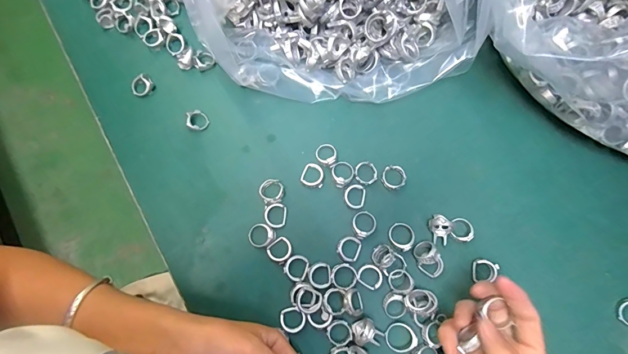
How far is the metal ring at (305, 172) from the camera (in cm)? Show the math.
Edges: (312, 163), (312, 187)
Actual size ≈ 2.4 cm
Size in the image = 187 - 163 = 24 px
Focal length ≈ 350 px
Distance from the camera = focal length · actual size / size in the image = 350 · 2.4 / 24 = 35.0 cm
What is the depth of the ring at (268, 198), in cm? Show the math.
Edges: (258, 191), (284, 191)
Actual size ≈ 2.6 cm
Size in the image = 284 - 258 = 26 px
Distance from the camera = focal length · actual size / size in the image = 350 · 2.6 / 26 = 35.0 cm
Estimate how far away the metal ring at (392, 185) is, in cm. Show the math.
Edges: (381, 177), (406, 177)
Actual size ≈ 2.6 cm
Size in the image = 406 - 381 = 25 px
Distance from the camera = focal length · actual size / size in the image = 350 · 2.6 / 25 = 36.4 cm
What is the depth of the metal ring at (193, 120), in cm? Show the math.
Edges: (185, 121), (210, 121)
Actual size ≈ 2.5 cm
Size in the image = 210 - 185 = 25 px
Distance from the camera = focal length · actual size / size in the image = 350 · 2.5 / 25 = 35.0 cm
